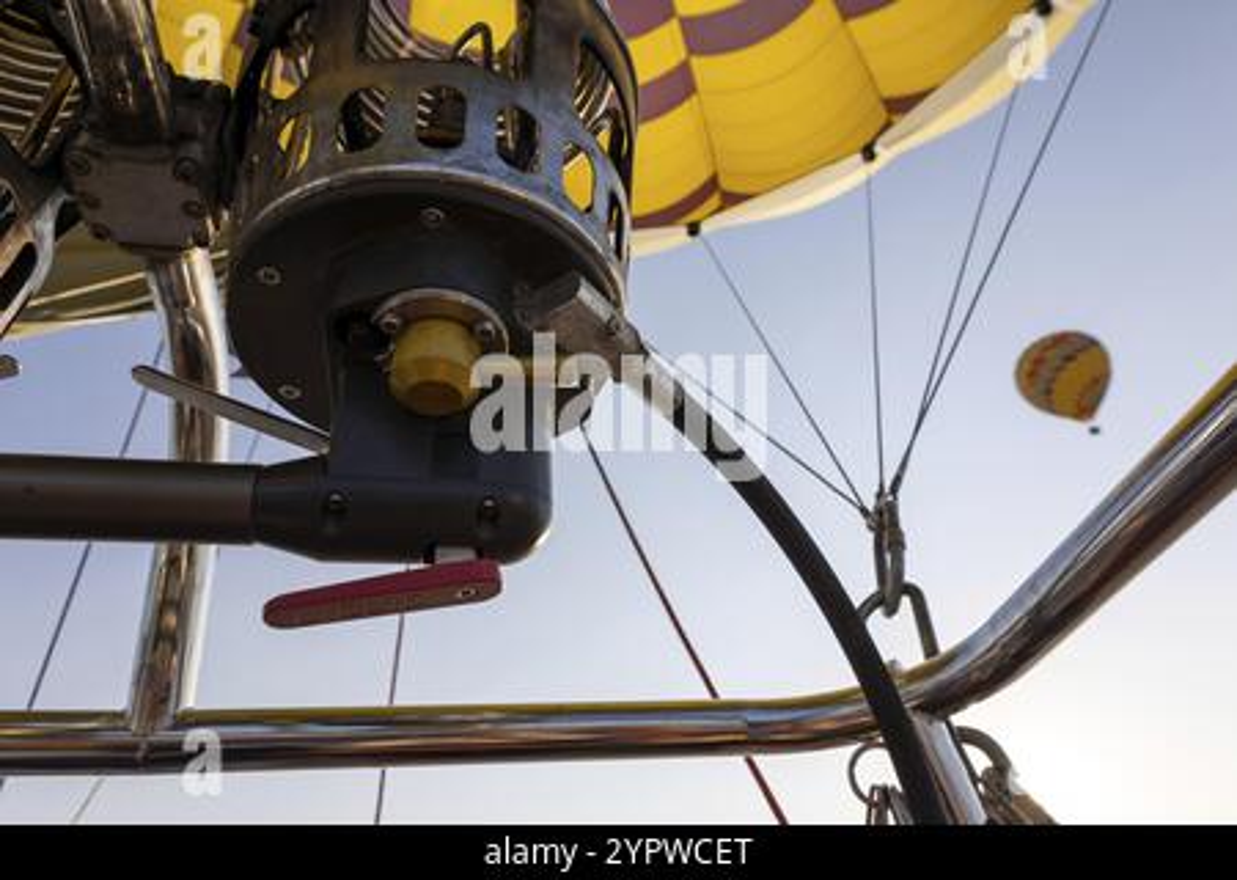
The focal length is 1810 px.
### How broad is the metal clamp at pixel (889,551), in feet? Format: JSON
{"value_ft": 0.1}

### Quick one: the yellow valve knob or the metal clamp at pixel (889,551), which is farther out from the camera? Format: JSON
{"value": "metal clamp"}

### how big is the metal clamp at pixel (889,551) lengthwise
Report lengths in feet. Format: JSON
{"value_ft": 0.4}

